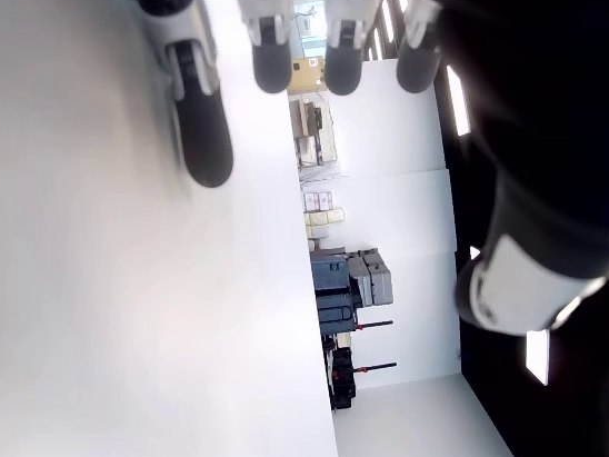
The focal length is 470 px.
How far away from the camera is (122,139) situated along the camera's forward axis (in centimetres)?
9.3

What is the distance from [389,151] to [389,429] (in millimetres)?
2618

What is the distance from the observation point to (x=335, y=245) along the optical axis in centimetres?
466.6

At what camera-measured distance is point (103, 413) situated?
7.4 cm

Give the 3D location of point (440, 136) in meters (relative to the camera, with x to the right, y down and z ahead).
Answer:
(1.280, -0.874, 4.194)

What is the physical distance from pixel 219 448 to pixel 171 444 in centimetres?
4.0

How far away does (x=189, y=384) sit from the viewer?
120 millimetres

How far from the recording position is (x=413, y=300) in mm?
4550

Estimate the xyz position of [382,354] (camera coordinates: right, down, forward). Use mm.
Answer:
(823, 1329, 4744)

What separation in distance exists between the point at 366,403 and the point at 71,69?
4.762m

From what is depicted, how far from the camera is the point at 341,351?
4.662 metres

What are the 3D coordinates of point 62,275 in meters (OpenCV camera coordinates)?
(-0.040, 0.008, 0.068)

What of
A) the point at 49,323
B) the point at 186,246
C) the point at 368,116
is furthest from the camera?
the point at 368,116

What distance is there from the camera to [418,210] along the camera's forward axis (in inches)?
172.95

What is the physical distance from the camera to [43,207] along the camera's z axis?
6.4 centimetres

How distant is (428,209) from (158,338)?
4439 millimetres

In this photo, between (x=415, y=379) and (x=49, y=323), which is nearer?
(x=49, y=323)

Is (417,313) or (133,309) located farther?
(417,313)

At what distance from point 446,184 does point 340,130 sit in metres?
1.135

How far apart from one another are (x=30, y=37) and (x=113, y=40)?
0.031 m

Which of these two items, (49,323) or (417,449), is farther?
(417,449)

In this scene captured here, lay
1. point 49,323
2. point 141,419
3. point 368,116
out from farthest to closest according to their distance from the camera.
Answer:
point 368,116, point 141,419, point 49,323

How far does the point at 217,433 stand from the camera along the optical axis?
136mm
